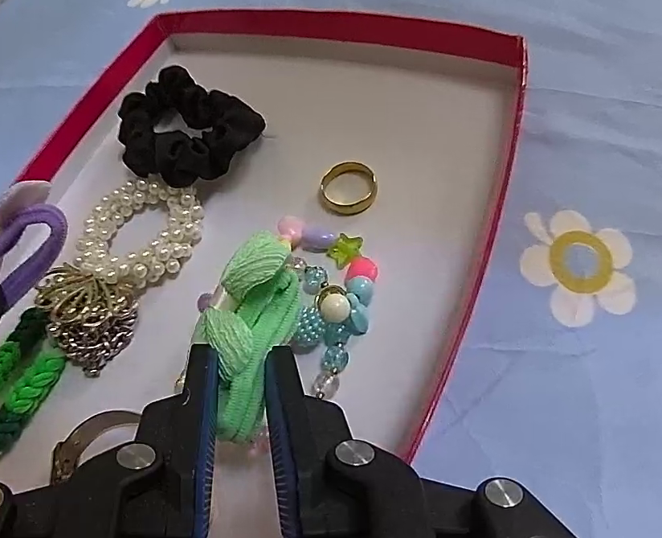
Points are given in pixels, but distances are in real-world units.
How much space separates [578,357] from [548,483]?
0.042 metres

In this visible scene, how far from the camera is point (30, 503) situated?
65 millimetres

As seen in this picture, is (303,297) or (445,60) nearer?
(303,297)

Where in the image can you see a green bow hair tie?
(244, 299)

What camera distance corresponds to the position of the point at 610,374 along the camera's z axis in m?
0.144

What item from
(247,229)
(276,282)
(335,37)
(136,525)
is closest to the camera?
(136,525)

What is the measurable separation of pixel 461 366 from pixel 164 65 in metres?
0.236

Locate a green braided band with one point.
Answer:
[19,392]

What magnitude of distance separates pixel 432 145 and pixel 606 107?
87 millimetres

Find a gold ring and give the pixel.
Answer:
[349, 186]

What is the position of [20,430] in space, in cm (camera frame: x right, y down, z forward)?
(-12.3, 7.0, 16.7)

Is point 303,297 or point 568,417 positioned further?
point 303,297

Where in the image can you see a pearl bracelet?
(140, 227)

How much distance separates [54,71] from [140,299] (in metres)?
0.223

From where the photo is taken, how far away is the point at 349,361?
16.4cm

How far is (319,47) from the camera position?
0.236m

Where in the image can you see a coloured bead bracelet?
(342, 308)

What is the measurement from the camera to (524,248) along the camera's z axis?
0.563 feet

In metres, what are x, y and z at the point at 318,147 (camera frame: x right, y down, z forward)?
(-0.005, -0.052, 0.211)

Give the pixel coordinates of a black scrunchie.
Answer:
(188, 127)

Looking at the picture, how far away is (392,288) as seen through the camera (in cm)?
17.4

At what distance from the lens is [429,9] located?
0.791ft

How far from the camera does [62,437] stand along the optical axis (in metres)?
0.166
